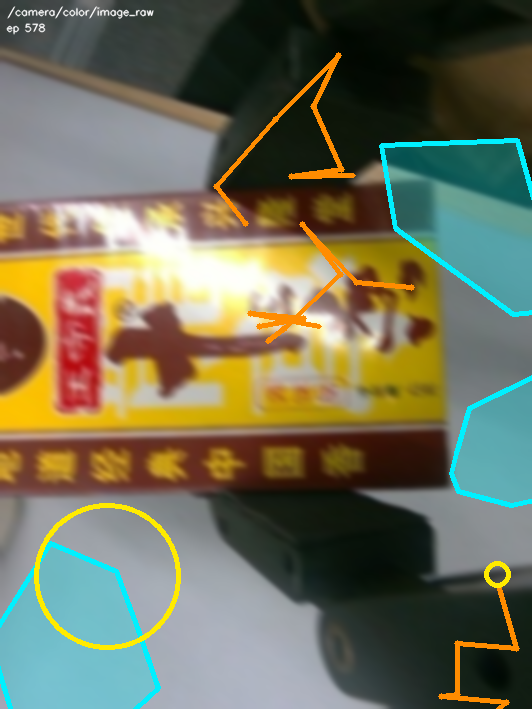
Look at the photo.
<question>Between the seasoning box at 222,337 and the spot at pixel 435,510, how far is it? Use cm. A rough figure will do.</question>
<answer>Taking depth into account, the spot at pixel 435,510 and the seasoning box at 222,337 are 11 cm apart.</answer>
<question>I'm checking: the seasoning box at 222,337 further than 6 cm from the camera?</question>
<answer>Yes.</answer>
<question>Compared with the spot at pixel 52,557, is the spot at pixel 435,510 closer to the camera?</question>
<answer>Yes.</answer>
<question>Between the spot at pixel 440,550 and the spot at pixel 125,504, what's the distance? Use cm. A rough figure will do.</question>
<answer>The spot at pixel 440,550 and the spot at pixel 125,504 sit about 12 cm from each other.</answer>
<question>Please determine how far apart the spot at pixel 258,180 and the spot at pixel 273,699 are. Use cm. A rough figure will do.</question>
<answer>The distance from the spot at pixel 258,180 to the spot at pixel 273,699 is 17 cm.</answer>
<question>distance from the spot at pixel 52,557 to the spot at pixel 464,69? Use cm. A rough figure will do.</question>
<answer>The segment joining the spot at pixel 52,557 and the spot at pixel 464,69 has a length of 26 cm.</answer>
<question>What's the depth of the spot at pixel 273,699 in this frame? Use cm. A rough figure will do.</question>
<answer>In camera coordinates, the spot at pixel 273,699 has a depth of 16 cm.</answer>
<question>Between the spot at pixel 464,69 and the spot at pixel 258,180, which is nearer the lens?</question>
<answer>Looking at the spot at pixel 258,180 and the spot at pixel 464,69, what sits nearer the lens is the spot at pixel 258,180.</answer>
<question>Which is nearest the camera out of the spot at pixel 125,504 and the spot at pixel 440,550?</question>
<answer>Checking the spot at pixel 125,504 against the spot at pixel 440,550, the one with less depth is the spot at pixel 440,550.</answer>
